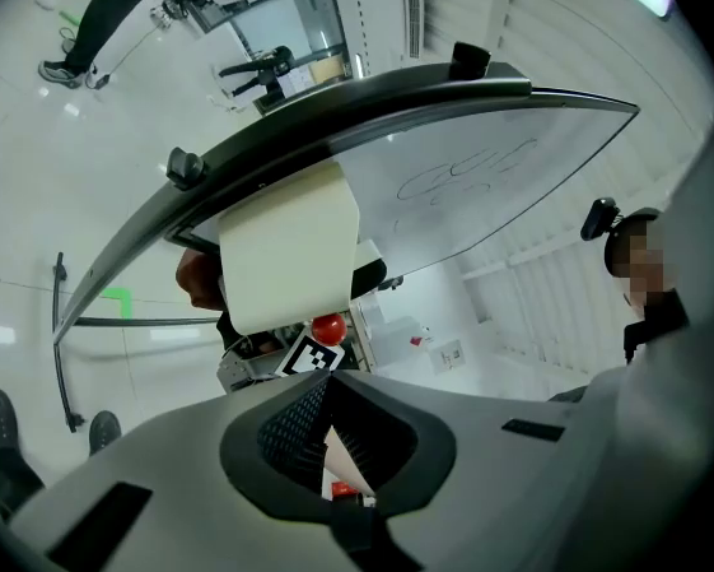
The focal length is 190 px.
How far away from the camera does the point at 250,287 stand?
0.123m

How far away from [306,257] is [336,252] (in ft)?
0.068

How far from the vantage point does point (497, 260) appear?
100.62 inches

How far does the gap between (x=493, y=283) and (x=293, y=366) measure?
11.495ft

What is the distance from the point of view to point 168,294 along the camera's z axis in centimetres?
84.3

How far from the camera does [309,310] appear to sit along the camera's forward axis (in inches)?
4.95

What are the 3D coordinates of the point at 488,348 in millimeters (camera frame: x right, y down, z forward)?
(2412, 1164, 3178)

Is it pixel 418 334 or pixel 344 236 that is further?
pixel 418 334

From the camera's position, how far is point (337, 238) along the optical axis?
12.2cm

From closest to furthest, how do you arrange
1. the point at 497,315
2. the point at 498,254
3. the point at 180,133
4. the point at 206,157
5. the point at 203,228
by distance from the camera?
1. the point at 206,157
2. the point at 203,228
3. the point at 180,133
4. the point at 498,254
5. the point at 497,315

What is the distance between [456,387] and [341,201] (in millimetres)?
4049

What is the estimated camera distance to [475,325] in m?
3.223

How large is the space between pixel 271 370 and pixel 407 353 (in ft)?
9.751

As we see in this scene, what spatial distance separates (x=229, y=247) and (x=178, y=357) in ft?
4.013

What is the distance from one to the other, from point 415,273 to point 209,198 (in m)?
3.622

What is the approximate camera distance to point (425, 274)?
11.496 feet

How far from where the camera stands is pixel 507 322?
9.140 ft

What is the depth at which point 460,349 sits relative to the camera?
10.488 feet

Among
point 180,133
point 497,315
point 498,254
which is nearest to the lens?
point 180,133

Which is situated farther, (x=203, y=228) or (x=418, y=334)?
(x=418, y=334)

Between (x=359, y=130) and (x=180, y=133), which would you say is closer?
(x=359, y=130)

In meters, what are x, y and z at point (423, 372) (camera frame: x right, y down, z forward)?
(1.169, 1.515, 3.196)

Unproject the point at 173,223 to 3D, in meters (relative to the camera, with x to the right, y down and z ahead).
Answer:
(-0.140, -0.046, 0.104)
